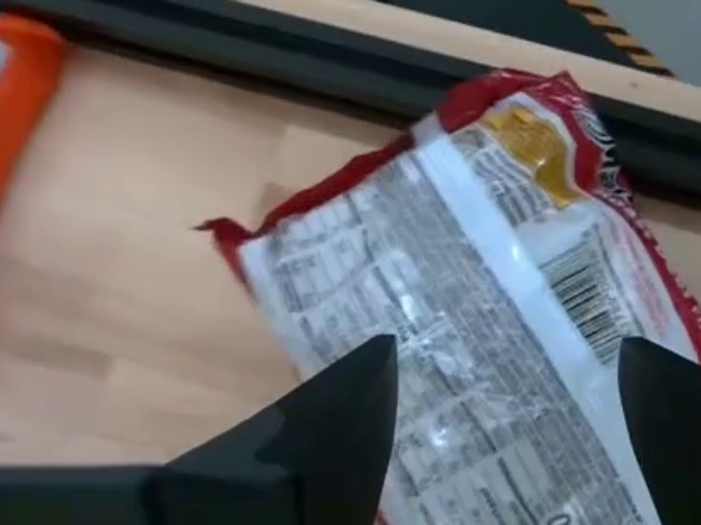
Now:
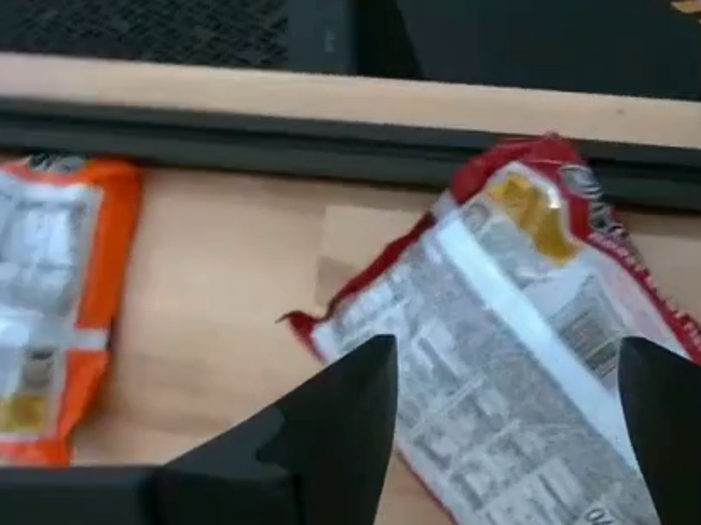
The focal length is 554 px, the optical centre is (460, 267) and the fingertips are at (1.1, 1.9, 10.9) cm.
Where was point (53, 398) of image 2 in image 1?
out of view
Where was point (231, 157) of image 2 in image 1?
[182, 40]
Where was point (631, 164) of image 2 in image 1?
[641, 131]
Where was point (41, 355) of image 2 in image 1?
out of view
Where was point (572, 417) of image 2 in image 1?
[551, 388]
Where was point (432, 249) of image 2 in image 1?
[408, 167]
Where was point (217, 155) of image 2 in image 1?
[166, 35]
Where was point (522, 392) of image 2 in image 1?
[494, 350]
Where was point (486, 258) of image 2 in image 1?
[476, 183]
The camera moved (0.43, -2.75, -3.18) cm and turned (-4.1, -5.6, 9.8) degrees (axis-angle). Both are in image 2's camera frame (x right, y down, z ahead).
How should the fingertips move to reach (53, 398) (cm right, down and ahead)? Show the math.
In image 1: out of view, so can't triangulate
Depth by eye ≈ 19.6 cm
Right of the camera ≈ -14.6 cm
Down from the camera ≈ 4.7 cm
From the fingertips = (right, down, depth) - fingertips = (-14.6, 4.7, 19.6) - (1.1, 1.9, 10.9) = (-15.7, 2.8, 8.7) cm
Between the fingers? no
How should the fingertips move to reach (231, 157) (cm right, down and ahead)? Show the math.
In image 1: (182, 40)
Lens distortion: small
Corrected for the turn = (182, 40) rotated by (4.1, 5.6, -9.8) degrees = (203, 50)
Shift in y = 50 - 157 = -107 px
Pixels from centre = 50 - 267 = -217 px
Depth = (focal length · move down - pixels from centre · move ahead) / shift = (554 · (-2.75) - (-217) · (-3.18)) / (-107) = (-1523.5 - 690.06) / (-107) = -2213.56 / (-107) = 20.7 cm
Right of the camera = (x - centre x) · depth / focal length = (231 - 460) · 20.7 / 554 = -8.6 cm
Down from the camera = (y - centre y) · depth / focal length = (157 - 267) · 20.7 / 554 = -4.1 cm
From the fingertips = (right, down, depth) - fingertips = (-8.6, -4.1, 20.7) - (1.1, 1.9, 10.9) = (-9.7, -6.0, 9.8) cm
Between the fingers? no
